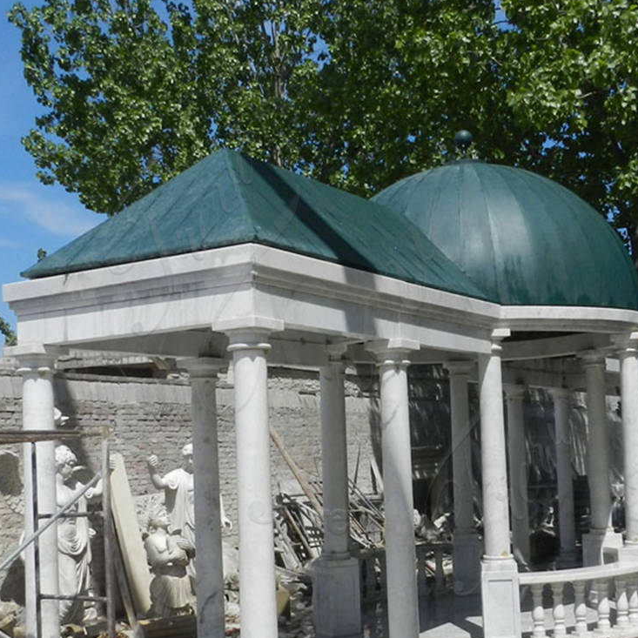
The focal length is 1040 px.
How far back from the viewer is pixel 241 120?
78.6ft

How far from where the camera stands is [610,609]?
1262 centimetres

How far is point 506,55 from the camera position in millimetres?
17516

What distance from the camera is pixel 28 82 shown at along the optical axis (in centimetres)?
2550

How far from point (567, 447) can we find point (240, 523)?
11.1m

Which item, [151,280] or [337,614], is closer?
[151,280]

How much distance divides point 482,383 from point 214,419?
2963mm

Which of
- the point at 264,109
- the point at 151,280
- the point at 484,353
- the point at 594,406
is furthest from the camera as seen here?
the point at 264,109

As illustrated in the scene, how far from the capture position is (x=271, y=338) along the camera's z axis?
11302 millimetres

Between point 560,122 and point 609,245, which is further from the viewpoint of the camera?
point 560,122

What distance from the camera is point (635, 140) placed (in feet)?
56.6

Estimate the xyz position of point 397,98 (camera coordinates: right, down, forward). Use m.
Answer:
(1.46, -4.12, 19.47)

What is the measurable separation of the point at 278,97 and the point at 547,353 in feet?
44.8

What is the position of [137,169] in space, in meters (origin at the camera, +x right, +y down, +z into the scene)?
(-4.16, -3.42, 23.85)

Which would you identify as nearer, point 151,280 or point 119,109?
point 151,280

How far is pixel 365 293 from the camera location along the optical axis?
9013 mm

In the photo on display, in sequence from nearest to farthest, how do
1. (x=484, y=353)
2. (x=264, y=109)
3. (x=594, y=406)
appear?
(x=484, y=353) → (x=594, y=406) → (x=264, y=109)

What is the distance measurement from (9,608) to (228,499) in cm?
593

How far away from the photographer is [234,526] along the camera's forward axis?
56.9 feet

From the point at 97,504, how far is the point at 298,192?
6347 millimetres

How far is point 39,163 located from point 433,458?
11.8m

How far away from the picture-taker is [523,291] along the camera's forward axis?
37.9 feet

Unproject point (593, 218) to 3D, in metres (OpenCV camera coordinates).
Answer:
(3.34, -1.23, 12.66)
